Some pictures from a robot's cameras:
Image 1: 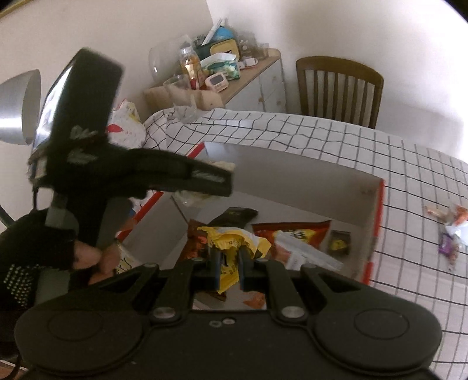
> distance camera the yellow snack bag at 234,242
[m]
0.132 meters
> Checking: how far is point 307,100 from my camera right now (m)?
1.001 meters
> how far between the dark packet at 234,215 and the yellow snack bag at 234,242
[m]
0.180 meters
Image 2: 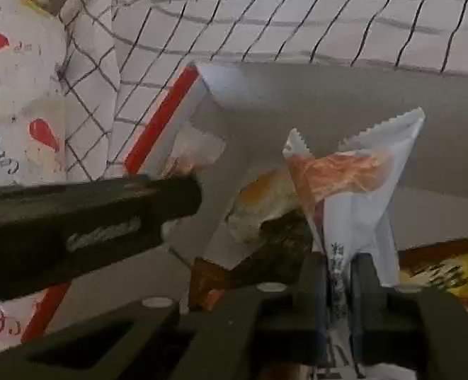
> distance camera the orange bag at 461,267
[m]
0.229 meters
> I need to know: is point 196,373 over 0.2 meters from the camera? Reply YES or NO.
NO
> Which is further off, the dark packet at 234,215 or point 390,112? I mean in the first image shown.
point 390,112
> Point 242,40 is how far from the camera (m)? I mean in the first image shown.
0.829 meters
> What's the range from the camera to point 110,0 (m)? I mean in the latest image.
0.565 meters
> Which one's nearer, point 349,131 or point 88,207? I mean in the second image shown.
point 88,207
